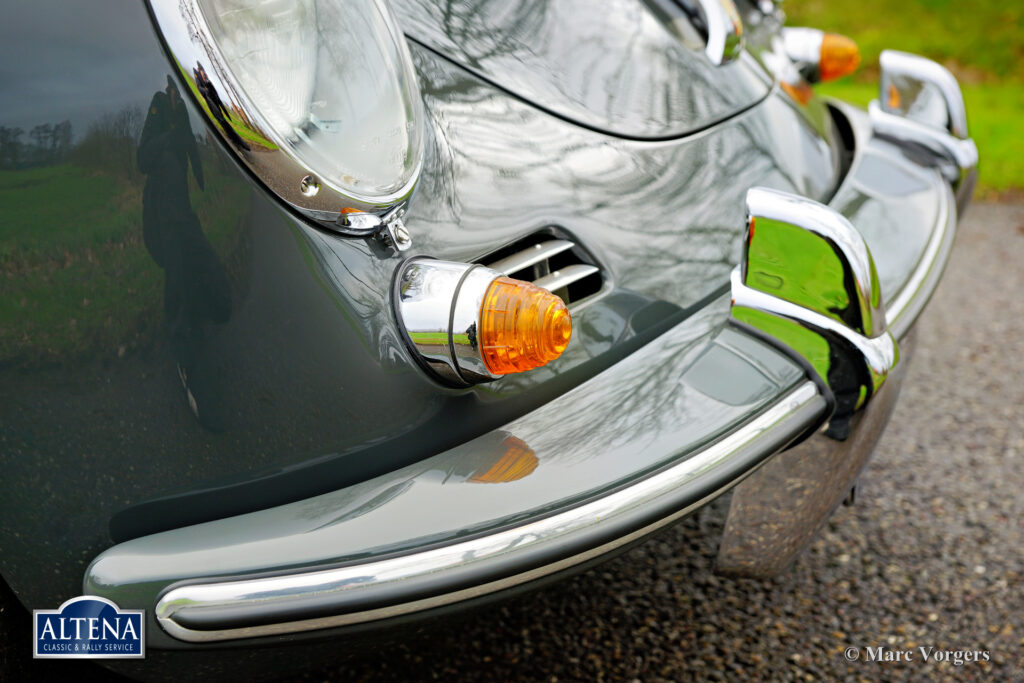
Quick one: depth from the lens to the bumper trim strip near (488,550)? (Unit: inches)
Its depth is about 32.2 inches.
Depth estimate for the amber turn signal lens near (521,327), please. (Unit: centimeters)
Looks like 84.8 centimeters.
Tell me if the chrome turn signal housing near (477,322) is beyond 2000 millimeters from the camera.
no
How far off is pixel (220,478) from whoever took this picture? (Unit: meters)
The camera is 0.835 meters from pixel (220,478).
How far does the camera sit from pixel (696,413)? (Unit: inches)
Close to 35.7 inches.
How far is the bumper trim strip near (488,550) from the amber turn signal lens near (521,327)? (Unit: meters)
Roughly 0.135 meters.
